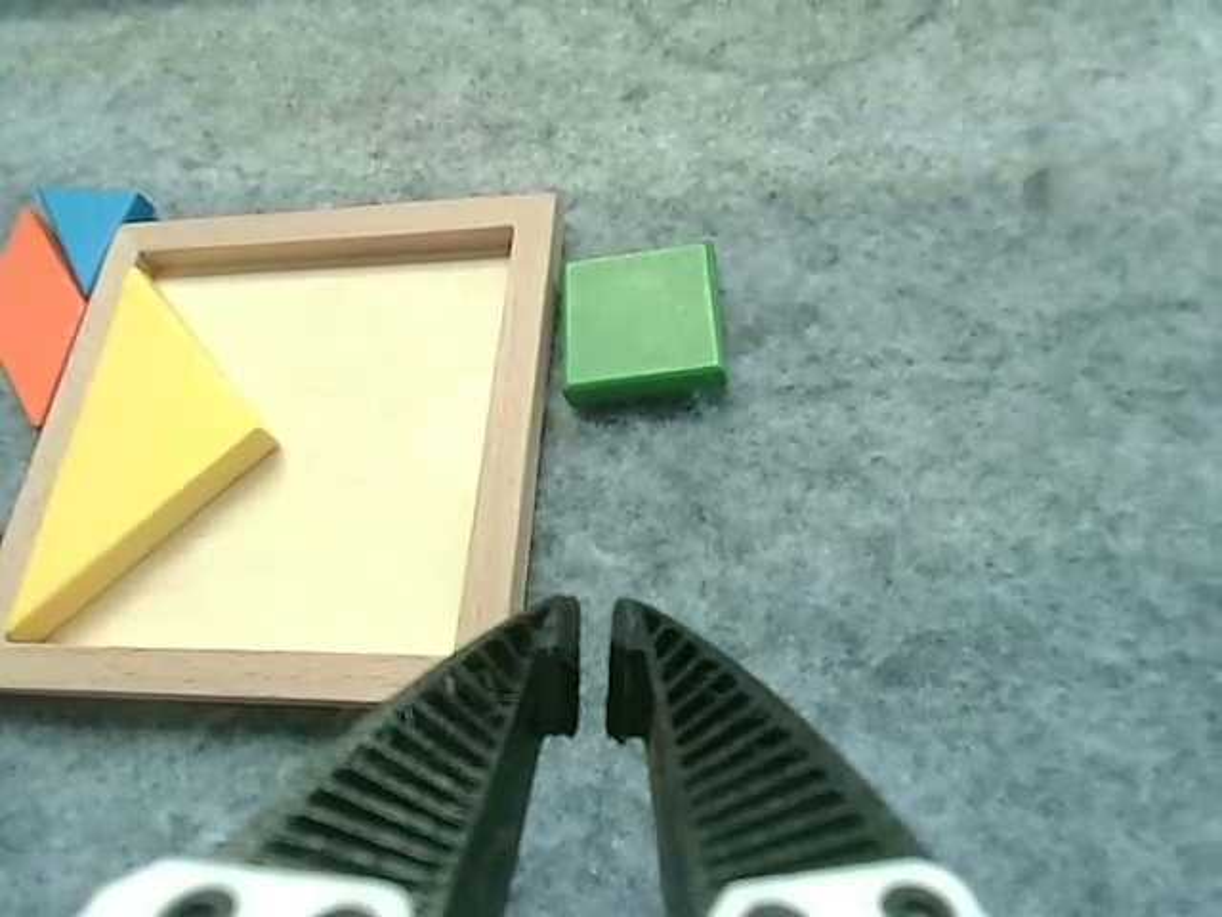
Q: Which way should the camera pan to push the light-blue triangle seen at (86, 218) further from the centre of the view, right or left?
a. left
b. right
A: b. right
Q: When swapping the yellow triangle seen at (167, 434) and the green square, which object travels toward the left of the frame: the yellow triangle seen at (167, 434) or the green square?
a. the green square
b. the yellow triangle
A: a. the green square
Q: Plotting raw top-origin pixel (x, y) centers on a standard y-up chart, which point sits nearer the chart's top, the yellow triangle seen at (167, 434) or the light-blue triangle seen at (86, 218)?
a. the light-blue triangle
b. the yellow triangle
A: b. the yellow triangle
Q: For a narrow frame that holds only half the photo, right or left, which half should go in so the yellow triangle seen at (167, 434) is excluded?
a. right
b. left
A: a. right
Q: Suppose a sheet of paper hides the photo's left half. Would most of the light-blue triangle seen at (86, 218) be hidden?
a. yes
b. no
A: a. yes
